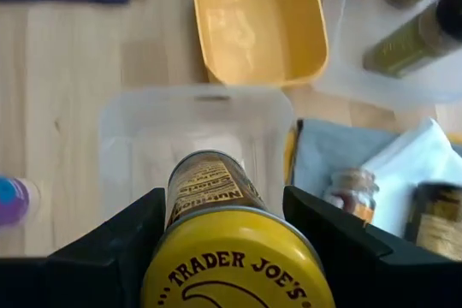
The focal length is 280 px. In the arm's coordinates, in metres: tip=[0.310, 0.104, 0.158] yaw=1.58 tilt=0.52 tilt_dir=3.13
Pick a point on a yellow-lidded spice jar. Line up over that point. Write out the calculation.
Yellow-lidded spice jar: pixel (219, 224)
Going straight down, the gripper lands at: (224, 201)
Error right in the picture ≈ -0.006 m
Error up in the picture ≈ -0.005 m
Picture right, in the arm's axes = (cos(yaw), sin(yaw)) = (cos(1.58), sin(1.58)) = (-0.009, 1.000)
Picture up, in the arm's axes = (-sin(yaw), cos(yaw)) = (-1.000, -0.009)
Move = error right × picture right + error up × picture up = -0.006 × (-0.009, 1.000) + (-0.005) × (-1.000, -0.009) = (0.005, -0.006) m
New position = tip + move = (0.310, 0.104) + (0.005, -0.006) = (0.315, 0.098) m
Distance to move = √(0.005² + (-0.006)²) = 0.008 m
Lined up to begin with (within 0.02 m)? 0.008 < 0.02, so yes
